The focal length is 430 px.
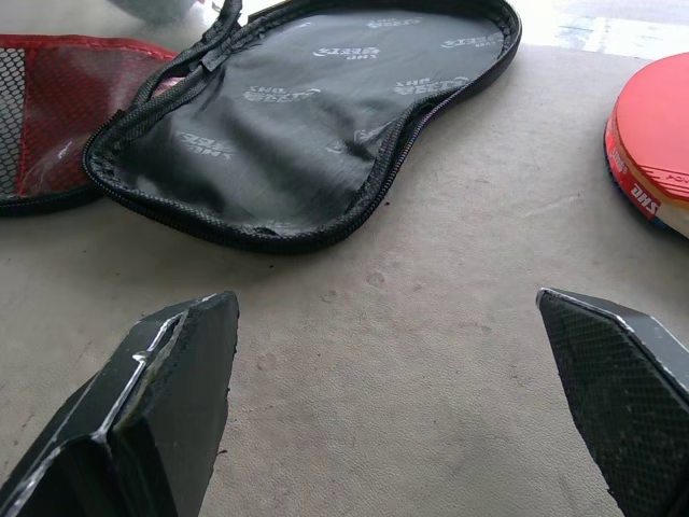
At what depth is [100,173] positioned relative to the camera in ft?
0.53

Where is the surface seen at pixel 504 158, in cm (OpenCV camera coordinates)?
(6.5, -3.9, 16.7)

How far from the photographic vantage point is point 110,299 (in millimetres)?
139

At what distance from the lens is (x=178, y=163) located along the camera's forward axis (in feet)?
0.55

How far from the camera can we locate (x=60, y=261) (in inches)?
6.04

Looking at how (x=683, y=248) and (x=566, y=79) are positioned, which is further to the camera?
(x=566, y=79)

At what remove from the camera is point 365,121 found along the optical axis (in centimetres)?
18.4

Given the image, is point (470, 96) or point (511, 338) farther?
point (470, 96)

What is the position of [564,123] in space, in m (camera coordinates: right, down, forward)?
(0.095, -0.057, 0.178)

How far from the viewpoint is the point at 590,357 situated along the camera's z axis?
0.08 meters

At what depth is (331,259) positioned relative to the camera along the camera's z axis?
5.58 inches

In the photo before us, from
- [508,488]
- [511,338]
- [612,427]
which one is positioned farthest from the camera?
[511,338]

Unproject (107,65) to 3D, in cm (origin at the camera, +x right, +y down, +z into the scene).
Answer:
(-12.4, -10.3, 22.4)

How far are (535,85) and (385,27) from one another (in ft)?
0.33

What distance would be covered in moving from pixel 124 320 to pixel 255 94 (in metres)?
0.13

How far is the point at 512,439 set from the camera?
100 millimetres

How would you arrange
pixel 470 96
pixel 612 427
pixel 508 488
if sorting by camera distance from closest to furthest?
pixel 612 427
pixel 508 488
pixel 470 96

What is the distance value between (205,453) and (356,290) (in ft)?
0.23

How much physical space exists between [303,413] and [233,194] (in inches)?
3.37

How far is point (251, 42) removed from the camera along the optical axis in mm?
252

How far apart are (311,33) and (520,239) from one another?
18.8 cm

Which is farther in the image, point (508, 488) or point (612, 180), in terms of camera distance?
point (612, 180)

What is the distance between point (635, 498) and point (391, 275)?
8.2 cm
